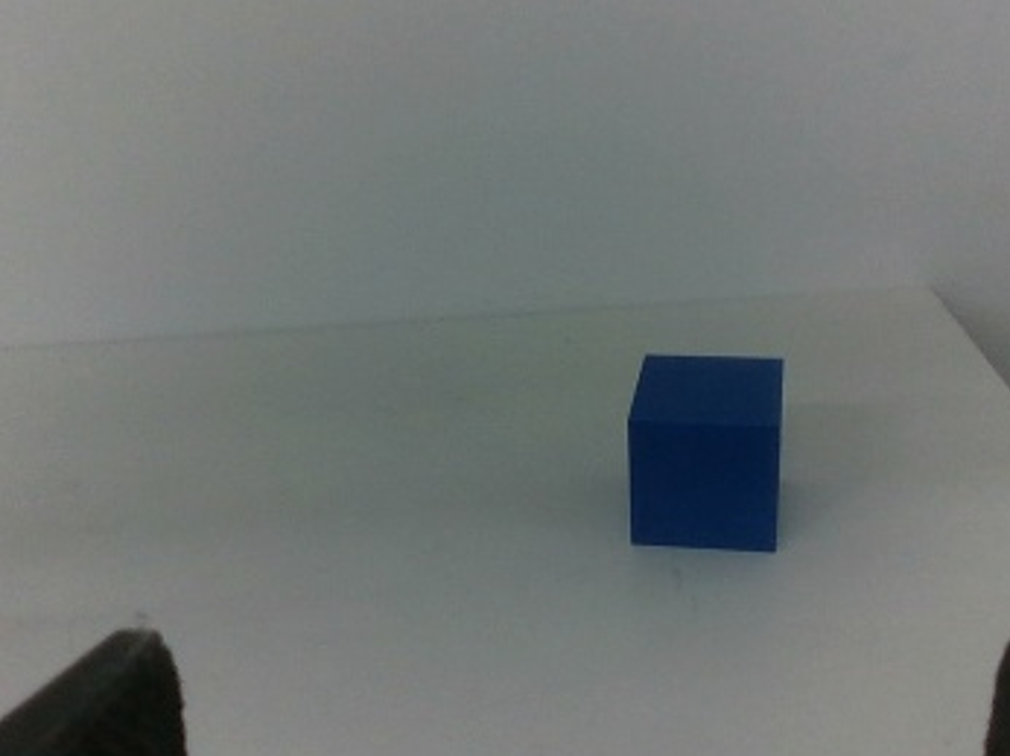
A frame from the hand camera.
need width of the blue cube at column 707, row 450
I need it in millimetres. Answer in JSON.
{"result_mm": 50}
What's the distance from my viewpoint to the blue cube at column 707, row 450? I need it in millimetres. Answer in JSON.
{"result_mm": 441}
